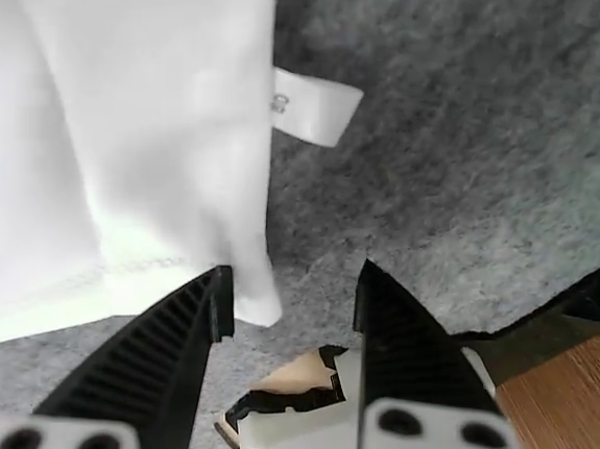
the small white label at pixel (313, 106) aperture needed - 1.9 cm.
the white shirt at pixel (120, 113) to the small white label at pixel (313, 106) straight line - 4.3 cm.
